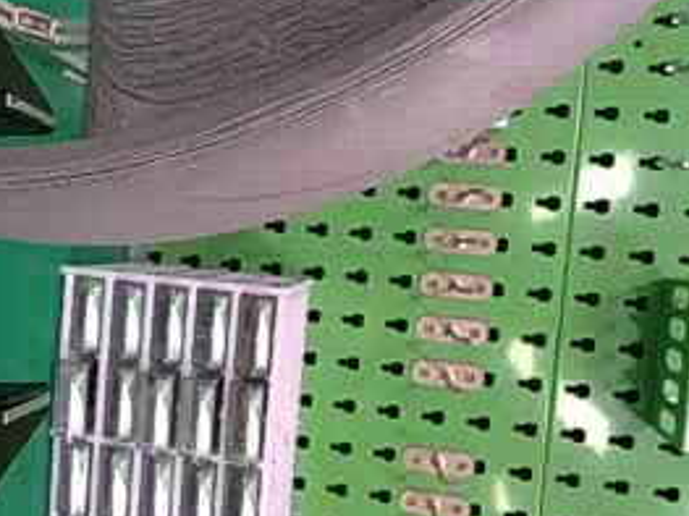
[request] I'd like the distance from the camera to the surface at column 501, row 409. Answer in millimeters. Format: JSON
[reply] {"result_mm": 633}
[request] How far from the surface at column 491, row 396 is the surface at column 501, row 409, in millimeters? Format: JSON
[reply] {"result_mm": 18}
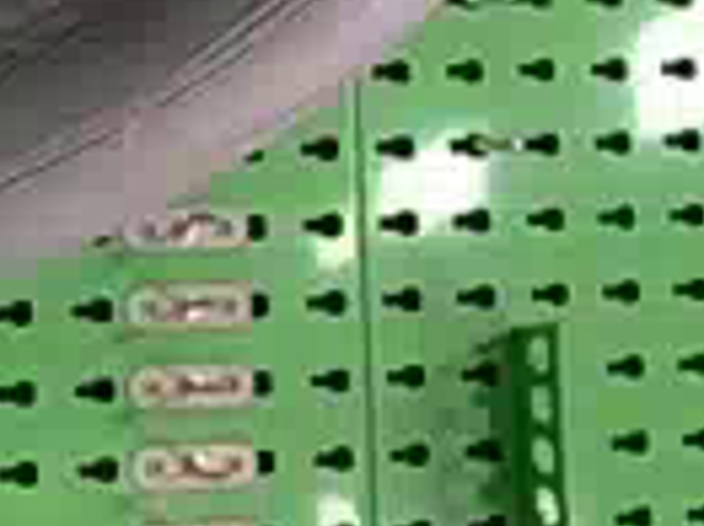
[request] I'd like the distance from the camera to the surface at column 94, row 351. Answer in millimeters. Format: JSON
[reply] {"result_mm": 707}
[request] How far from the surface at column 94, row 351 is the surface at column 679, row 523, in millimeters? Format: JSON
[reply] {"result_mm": 397}
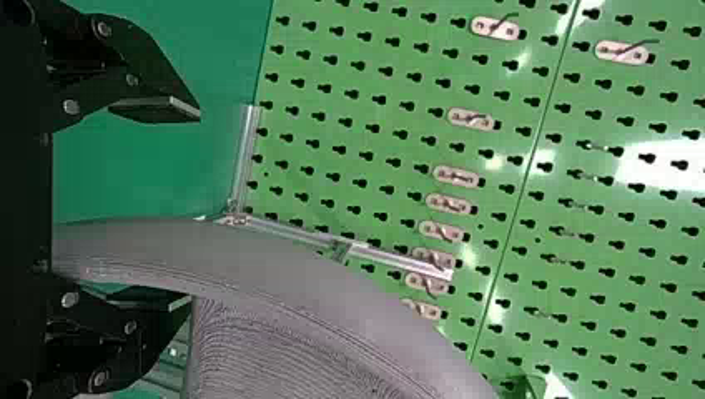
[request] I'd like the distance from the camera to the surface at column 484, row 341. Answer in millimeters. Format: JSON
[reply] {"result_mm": 647}
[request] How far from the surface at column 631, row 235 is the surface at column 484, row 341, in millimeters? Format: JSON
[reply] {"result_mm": 304}
